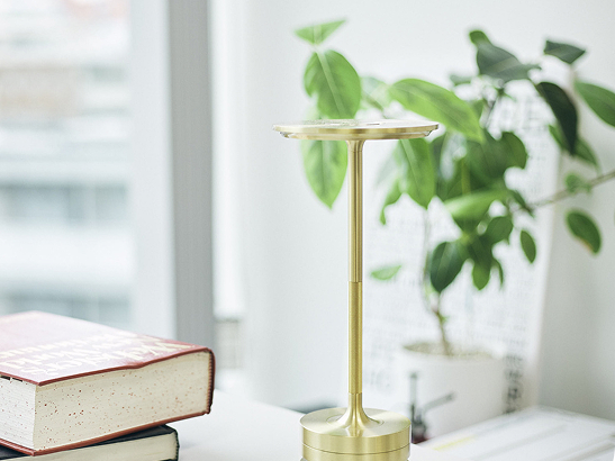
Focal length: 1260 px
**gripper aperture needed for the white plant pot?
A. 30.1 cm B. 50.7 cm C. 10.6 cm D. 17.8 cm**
C.

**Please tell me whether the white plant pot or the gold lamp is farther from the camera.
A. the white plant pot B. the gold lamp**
A.

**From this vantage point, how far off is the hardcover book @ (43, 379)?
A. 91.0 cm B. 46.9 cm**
A.

